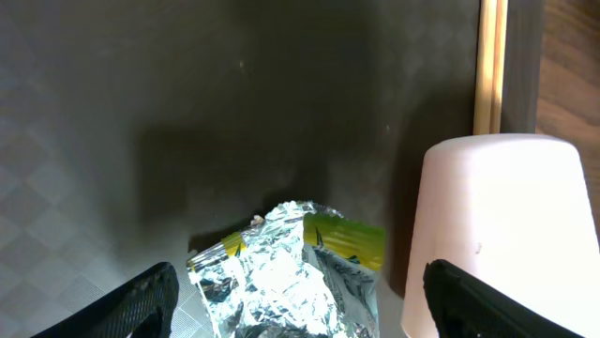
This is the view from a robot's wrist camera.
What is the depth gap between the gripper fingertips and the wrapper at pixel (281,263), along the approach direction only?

About 0.027 m.

